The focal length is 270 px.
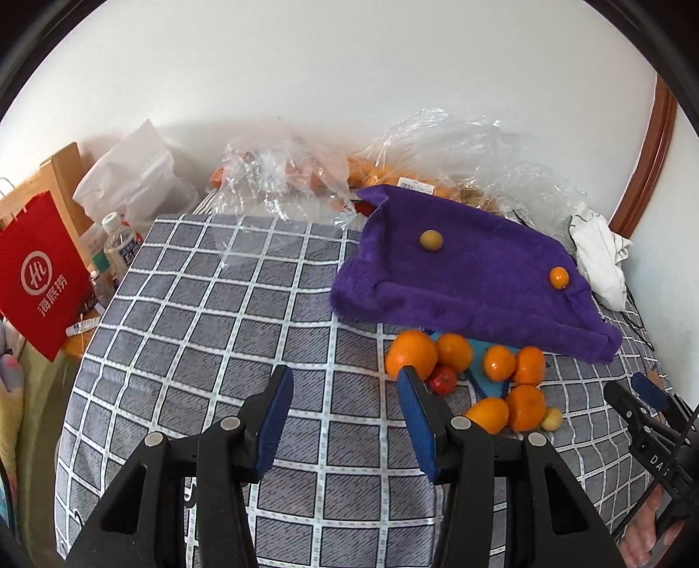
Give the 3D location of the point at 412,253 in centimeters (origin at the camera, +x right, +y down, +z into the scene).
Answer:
(8.0, -5.9, 30.7)

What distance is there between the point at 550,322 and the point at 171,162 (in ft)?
1.970

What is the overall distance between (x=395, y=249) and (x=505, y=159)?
0.315 m

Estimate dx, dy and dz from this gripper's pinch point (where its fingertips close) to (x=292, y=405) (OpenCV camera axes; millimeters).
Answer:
(-38, 40, 52)

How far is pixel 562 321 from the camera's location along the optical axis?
26.7 cm

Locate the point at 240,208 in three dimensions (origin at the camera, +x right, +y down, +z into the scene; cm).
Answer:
(-12.7, -11.6, 29.5)

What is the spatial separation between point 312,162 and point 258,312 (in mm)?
224

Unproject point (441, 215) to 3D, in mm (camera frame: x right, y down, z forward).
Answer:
(139, -126, 354)

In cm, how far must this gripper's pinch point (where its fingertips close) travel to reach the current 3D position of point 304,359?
8.6

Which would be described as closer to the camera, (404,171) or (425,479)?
(425,479)

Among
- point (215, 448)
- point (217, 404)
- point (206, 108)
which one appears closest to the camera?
point (215, 448)

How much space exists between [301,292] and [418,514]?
215mm

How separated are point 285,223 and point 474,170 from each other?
1.139ft

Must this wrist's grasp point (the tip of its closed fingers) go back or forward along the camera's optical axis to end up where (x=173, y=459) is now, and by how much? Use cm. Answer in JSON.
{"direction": "back", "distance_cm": 7.2}

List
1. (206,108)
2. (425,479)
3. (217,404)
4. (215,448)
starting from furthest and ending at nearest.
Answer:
(206,108)
(217,404)
(425,479)
(215,448)

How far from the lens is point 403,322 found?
0.786 ft

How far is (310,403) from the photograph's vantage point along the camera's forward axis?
185mm

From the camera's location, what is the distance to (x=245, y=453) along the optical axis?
66 millimetres

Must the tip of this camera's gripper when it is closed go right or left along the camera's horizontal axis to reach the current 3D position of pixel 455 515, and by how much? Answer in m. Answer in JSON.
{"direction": "right", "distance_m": 0.025}

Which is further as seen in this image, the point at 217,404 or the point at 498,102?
the point at 498,102

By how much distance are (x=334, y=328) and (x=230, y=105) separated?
459mm

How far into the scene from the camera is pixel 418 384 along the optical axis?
0.316 ft

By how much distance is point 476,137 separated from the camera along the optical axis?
35.9 cm

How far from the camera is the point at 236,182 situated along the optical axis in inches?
11.47

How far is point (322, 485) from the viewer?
147mm

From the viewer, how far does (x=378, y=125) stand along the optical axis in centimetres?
39.2

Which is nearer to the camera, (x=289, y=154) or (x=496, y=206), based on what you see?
(x=289, y=154)
